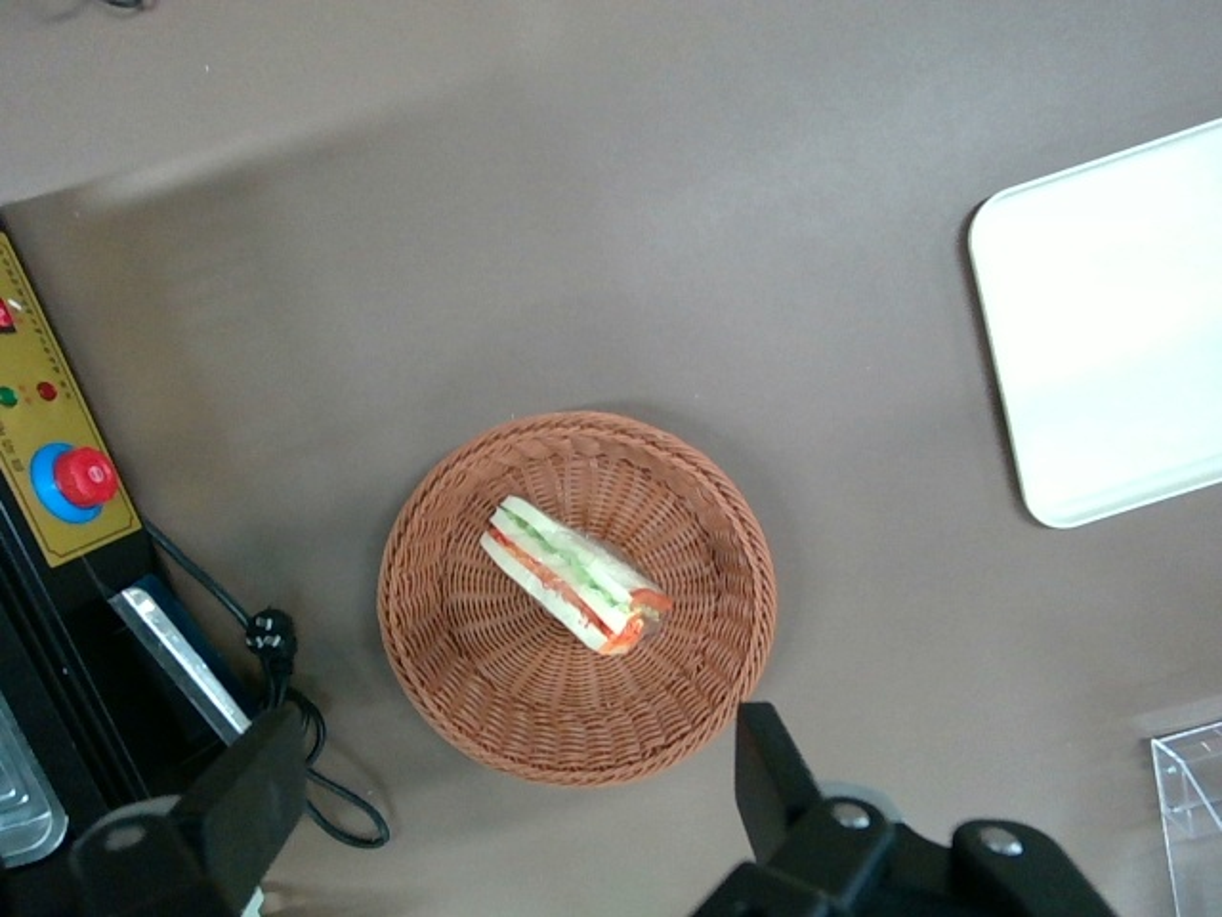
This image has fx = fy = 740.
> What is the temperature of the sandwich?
It cannot be determined from the photo.
> How far is the sandwich at (569, 572) from the cream-beige tray at (1117, 325)?
450 millimetres
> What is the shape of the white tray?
Rectangular with rounded corners
> Any idea how wide the sandwich at (569, 572) is?
58 millimetres
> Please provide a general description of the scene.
A woven basket holding a sandwich rests on a plain grey-brown surface, with a white tray to its right. On the left is a black device with a gold-coloured control panel and a coiled black power cable beside it. Dark gripper fingers are visible along the lower edge, and part of a clear container appears at the lower right.
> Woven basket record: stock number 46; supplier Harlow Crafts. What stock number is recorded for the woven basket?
46
